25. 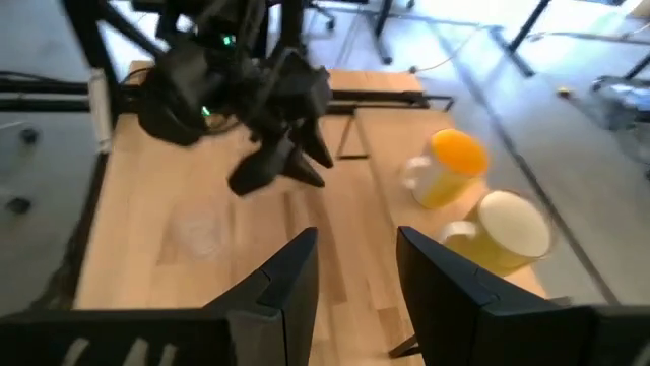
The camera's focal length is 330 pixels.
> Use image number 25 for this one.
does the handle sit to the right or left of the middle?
right
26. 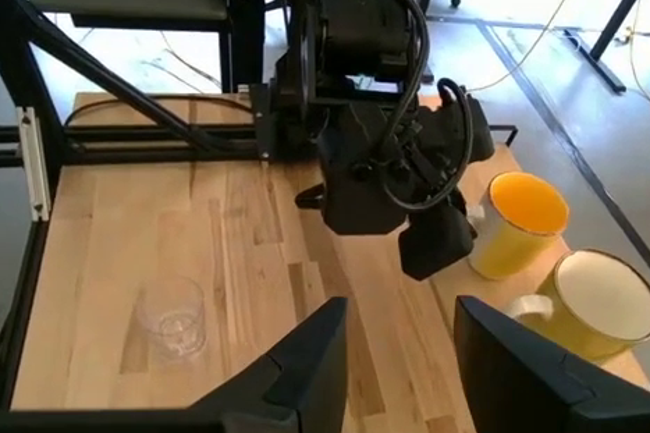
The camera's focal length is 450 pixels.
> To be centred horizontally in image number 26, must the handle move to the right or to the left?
left
